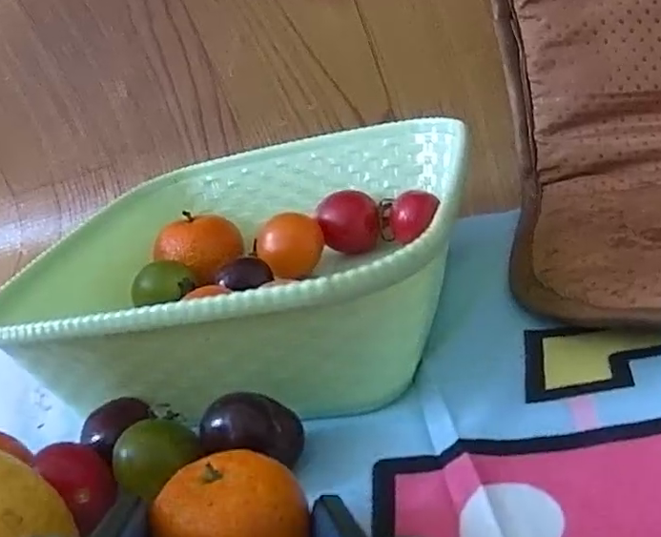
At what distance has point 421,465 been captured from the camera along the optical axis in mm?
183

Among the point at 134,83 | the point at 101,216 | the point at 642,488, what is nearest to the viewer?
the point at 642,488

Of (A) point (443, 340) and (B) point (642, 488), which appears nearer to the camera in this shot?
(B) point (642, 488)

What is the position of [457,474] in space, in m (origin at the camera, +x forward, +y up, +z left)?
(0.176, -0.052, -0.034)

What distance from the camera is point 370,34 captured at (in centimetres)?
35.1

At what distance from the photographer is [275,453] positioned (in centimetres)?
18.8

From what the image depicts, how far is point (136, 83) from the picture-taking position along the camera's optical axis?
1.277 ft

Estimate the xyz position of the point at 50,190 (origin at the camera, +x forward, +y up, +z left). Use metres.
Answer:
(0.441, 0.054, 0.182)

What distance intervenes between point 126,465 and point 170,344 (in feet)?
0.121

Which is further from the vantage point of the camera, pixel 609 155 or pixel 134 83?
pixel 134 83

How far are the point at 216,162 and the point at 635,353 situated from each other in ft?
0.746

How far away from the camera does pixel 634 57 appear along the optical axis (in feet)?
0.985

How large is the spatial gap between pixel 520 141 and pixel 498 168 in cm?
1.9

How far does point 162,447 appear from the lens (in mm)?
189

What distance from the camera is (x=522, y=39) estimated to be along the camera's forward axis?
1.059 ft

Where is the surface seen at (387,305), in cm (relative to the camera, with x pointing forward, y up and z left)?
(19.1, -1.0, -1.5)

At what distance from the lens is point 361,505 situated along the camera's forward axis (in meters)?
0.176

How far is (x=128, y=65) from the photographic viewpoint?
384 mm

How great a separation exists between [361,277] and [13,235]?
0.357m

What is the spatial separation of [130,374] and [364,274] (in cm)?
8.4

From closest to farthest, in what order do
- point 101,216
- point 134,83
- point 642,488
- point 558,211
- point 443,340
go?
1. point 642,488
2. point 443,340
3. point 558,211
4. point 101,216
5. point 134,83

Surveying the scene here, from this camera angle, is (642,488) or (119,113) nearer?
(642,488)
